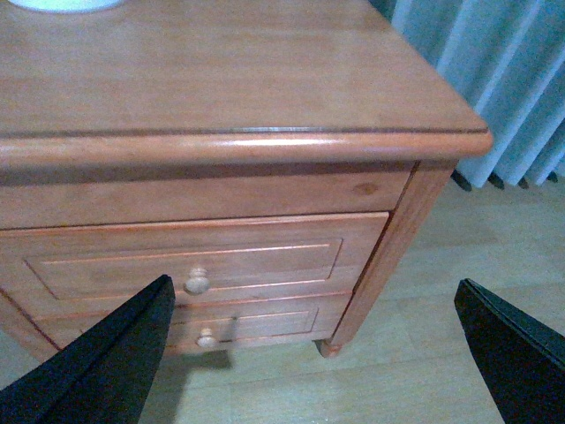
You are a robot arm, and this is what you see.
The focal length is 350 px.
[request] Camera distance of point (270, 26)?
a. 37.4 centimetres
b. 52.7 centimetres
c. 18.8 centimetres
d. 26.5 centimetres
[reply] a
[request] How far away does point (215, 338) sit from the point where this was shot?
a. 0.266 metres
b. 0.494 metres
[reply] b
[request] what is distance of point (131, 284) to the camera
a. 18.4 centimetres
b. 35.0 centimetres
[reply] b
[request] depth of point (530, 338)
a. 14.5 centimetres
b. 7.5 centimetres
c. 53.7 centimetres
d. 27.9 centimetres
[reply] b
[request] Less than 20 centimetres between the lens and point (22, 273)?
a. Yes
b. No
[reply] b
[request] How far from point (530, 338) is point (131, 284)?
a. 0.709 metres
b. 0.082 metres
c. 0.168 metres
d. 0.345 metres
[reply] d
